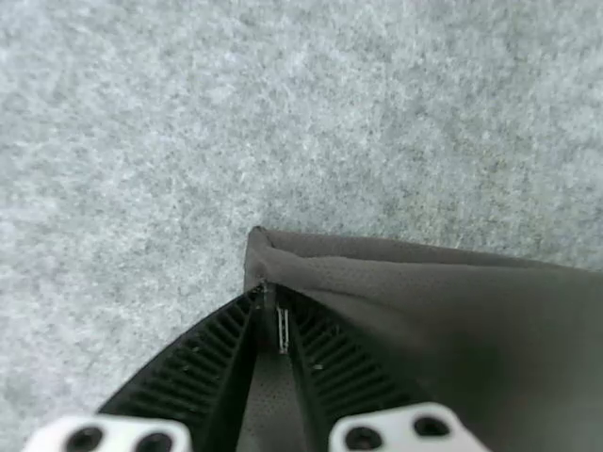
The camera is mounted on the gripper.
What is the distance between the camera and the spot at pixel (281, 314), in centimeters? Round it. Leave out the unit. 11
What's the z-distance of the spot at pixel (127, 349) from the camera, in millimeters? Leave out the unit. 119
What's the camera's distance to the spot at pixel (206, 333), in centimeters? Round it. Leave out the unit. 10
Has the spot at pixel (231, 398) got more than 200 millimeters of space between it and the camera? no
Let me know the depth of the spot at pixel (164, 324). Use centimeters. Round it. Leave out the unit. 12
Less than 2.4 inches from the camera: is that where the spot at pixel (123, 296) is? no
